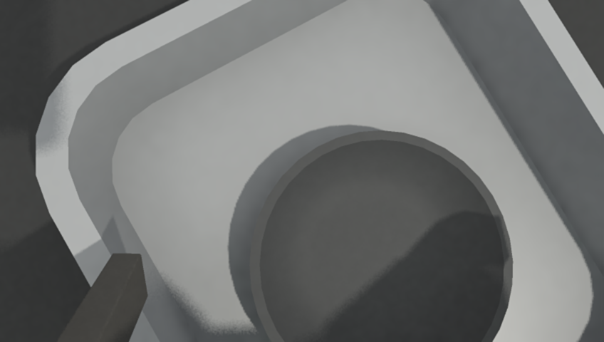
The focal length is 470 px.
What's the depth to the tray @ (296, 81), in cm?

~16.6 centimetres

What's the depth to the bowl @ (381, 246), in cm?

~15.8 centimetres

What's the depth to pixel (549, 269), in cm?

~16.7 centimetres

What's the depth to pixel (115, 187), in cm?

~15.5 centimetres

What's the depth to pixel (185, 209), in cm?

~15.7 centimetres

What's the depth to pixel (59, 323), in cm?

~15.2 centimetres

